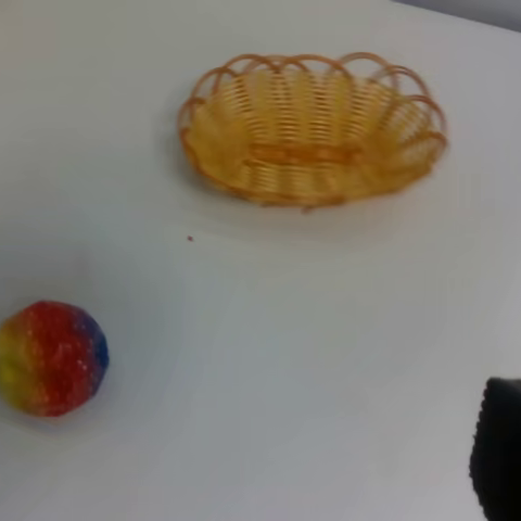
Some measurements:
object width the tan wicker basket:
8 inches
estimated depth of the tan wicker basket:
18 inches
